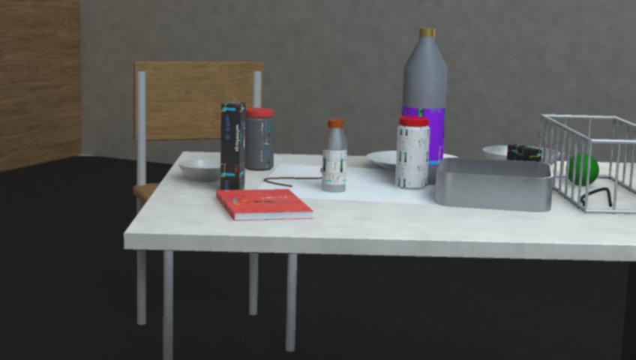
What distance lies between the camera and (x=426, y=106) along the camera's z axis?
6.963ft

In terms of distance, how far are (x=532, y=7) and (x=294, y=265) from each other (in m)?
2.805

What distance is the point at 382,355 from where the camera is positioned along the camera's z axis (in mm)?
3246

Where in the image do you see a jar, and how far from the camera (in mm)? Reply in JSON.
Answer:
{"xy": [412, 152], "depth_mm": 2076}

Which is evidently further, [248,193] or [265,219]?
[248,193]

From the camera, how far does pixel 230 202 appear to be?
1.859 meters

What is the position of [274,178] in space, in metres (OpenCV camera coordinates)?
(-0.089, -0.004, 2.168)

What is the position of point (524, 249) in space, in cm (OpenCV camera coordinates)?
(32.8, 11.0, 169.5)

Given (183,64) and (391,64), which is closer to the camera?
(183,64)

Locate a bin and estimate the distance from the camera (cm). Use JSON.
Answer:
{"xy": [494, 186], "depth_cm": 192.3}

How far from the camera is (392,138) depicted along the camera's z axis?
590.9 centimetres

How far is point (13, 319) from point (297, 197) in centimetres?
187.7

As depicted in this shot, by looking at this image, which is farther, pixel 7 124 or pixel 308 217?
pixel 7 124

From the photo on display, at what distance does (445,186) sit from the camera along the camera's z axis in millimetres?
1943

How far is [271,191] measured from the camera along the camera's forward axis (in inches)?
77.54

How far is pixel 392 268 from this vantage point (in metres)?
4.243

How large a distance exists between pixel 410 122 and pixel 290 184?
0.878 feet

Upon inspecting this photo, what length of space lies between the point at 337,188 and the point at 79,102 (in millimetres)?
4938

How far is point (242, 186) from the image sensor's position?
203.0 cm
